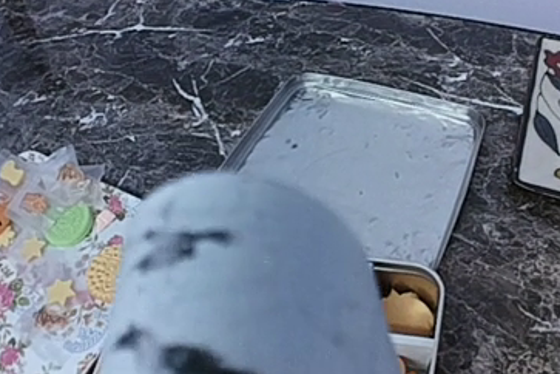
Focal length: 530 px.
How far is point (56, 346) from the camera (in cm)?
32.3
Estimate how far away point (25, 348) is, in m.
0.321
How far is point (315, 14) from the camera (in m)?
0.583
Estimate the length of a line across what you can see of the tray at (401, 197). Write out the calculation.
Real size ~ 18.7 cm
Opposite edges: (253, 126), (463, 196)
Apparent size = sqrt((463 - 253)**2 + (196 - 126)**2) = 221 px
